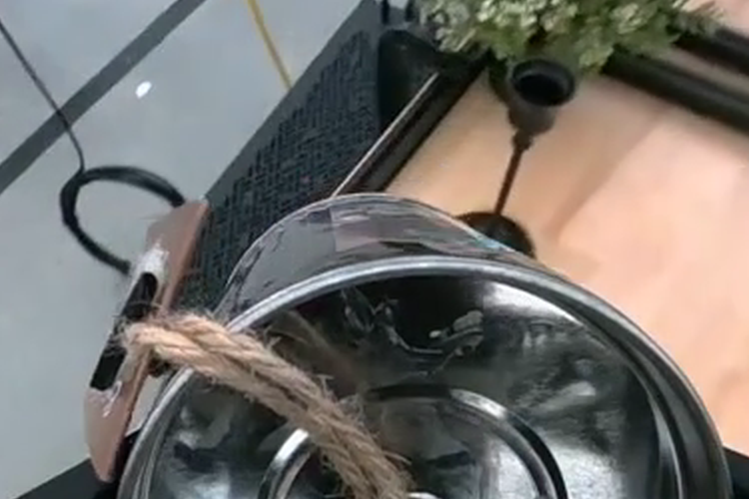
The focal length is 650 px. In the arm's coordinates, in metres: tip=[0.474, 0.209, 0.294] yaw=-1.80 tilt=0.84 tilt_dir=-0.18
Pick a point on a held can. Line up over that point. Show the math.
Held can: at (422, 496)
Where the gripper would land: (389, 442)
Error right in the image ≈ 0.003 m
Error up in the image ≈ -0.015 m
Image right, in the arm's axes = (cos(yaw), sin(yaw)) = (cos(-1.80), sin(-1.80)) = (-0.227, -0.974)
Image up, in the arm's axes = (-sin(yaw), cos(yaw)) = (0.974, -0.227)
Move = error right × image right + error up × image up = 0.003 × (-0.227, -0.974) + (-0.015) × (0.974, -0.227) = (-0.015, 0.000) m
Target = tip + move = (0.474, 0.209) + (-0.015, 0.000) = (0.459, 0.209) m
Distance to move = √((-0.015)² + 0.000²) = 0.015 m
Lined up already (within 0.02 m)? 0.015 < 0.02, so yes
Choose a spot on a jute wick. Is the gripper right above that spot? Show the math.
Jute wick: at (282, 404)
Where the gripper would land: (389, 442)
Error right in the image ≈ -0.014 m
Error up in the image ≈ -0.007 m (as if seen from straight overhead; perspective puts the point's pixel above the landing spot)
Image right, in the arm's axes = (cos(yaw), sin(yaw)) = (cos(-1.80), sin(-1.80)) = (-0.227, -0.974)
Image up, in the arm's axes = (-sin(yaw), cos(yaw)) = (0.974, -0.227)
Move = error right × image right + error up × image up = -0.014 × (-0.227, -0.974) + (-0.007) × (0.974, -0.227) = (-0.004, 0.015) m
Target = tip + move = (0.474, 0.209) + (-0.004, 0.015) = (0.470, 0.224) m
Distance to move = √((-0.004)² + 0.015²) = 0.016 m
Lined up (within 0.02 m)? 0.016 < 0.02, so yes
